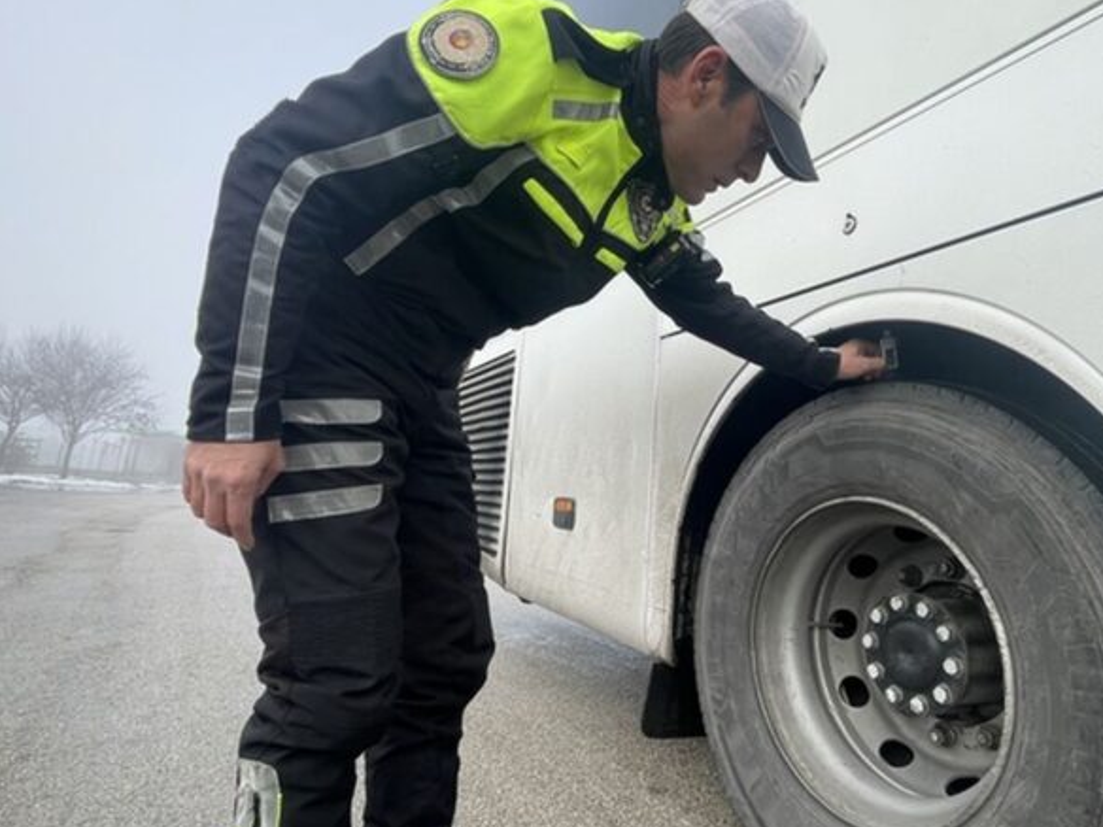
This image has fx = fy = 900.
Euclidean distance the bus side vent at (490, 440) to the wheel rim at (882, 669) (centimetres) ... 176.0
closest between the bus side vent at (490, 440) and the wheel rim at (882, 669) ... wheel rim
